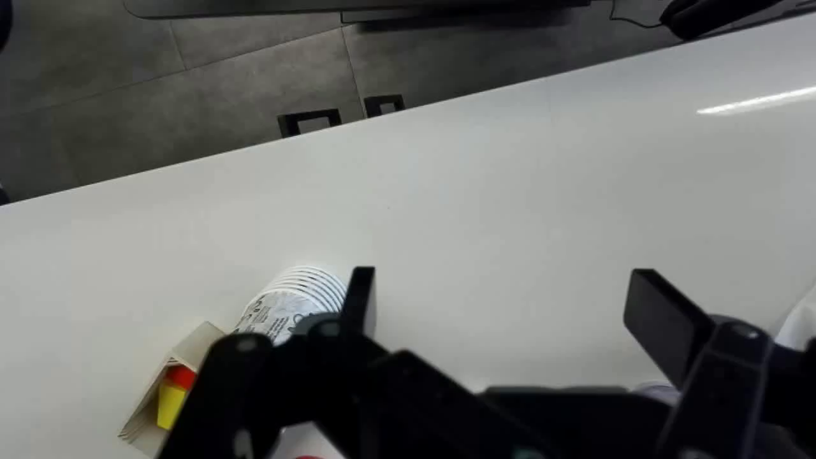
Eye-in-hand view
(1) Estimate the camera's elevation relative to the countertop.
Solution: The camera is 417mm above the countertop.
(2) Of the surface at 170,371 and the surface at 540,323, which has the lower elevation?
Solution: The one that's lower is the surface at 540,323.
